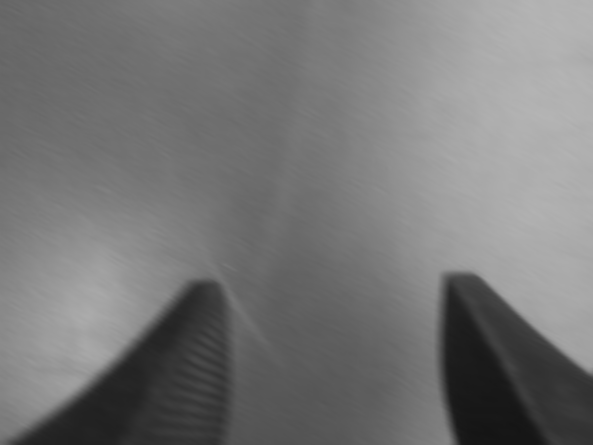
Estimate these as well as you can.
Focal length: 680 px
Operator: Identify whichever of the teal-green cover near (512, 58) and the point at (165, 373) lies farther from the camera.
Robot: The teal-green cover near (512, 58).
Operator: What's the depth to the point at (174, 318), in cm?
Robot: 10.4 cm.
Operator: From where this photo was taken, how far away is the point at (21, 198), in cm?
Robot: 26.1 cm.
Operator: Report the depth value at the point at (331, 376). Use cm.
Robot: 24.6 cm.
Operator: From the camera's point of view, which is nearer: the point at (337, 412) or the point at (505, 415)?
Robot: The point at (505, 415).
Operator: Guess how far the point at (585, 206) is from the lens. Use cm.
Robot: 24.0 cm.
